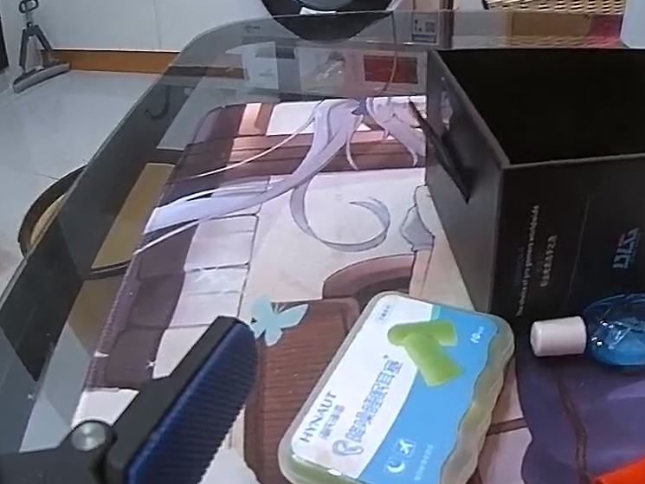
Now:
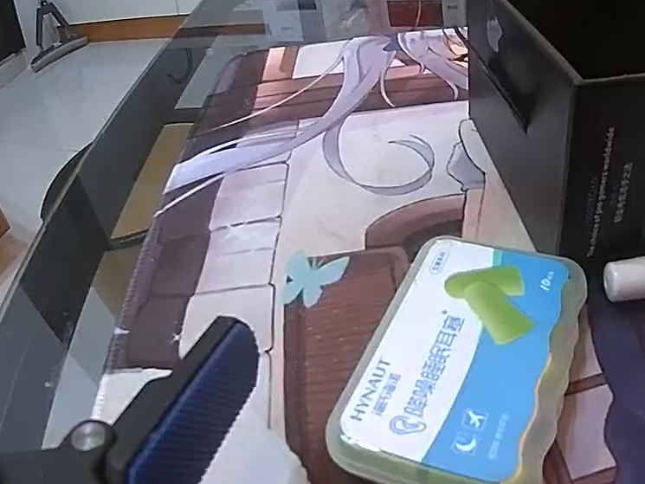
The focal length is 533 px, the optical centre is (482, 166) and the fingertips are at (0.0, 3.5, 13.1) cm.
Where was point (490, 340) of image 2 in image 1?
[423, 382]
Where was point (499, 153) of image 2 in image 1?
[448, 219]
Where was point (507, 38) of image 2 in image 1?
[456, 117]
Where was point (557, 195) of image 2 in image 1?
[489, 261]
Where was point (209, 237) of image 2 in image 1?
[183, 278]
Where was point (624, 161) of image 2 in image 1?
[548, 234]
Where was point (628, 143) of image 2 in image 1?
[551, 219]
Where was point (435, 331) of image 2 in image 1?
[376, 371]
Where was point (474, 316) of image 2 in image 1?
[411, 361]
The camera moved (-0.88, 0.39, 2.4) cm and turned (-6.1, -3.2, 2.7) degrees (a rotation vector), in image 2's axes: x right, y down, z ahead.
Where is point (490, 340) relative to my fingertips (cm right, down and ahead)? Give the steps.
Match in image 1: (423, 382)
Lens distortion: too large to triangulate
Depth by eye ≈ 13.6 cm
Right of the camera ≈ 0.2 cm
Down from the camera ≈ 4.6 cm
From the fingertips = (right, down, depth) - fingertips = (0.2, 4.6, 13.6) - (0.0, 3.5, 13.1) = (0.2, 1.1, 0.5) cm
Between the fingers? maybe
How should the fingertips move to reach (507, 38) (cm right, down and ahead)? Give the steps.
Match in image 1: (456, 117)
Lens distortion: small
With the camera's turn undone = (456, 117) rotated by (6.1, 3.2, -2.7) degrees = (482, 60)
Disparity in x = 482 - 507 = -25 px
Pixels from centre = 482 - 482 = 0 px
Depth = (focal length · move right - pixels from centre · move ahead) / disparity = (533 · (-0.88) - 0 · 2.4) / (-25) = (-469.04 - 0) / (-25) = -469.04 / (-25) = 18.8 cm
Right of the camera = (x - centre x) · depth / focal length = (507 - 482) · 18.8 / 533 = 0.9 cm
Down from the camera = (y - centre y) · depth / focal length = (38 - 166) · 18.8 / 533 = -4.5 cm
From the fingertips = (right, down, depth) - fingertips = (0.9, -4.5, 18.8) - (0.0, 3.5, 13.1) = (0.9, -8.0, 5.7) cm
Between the fingers? no
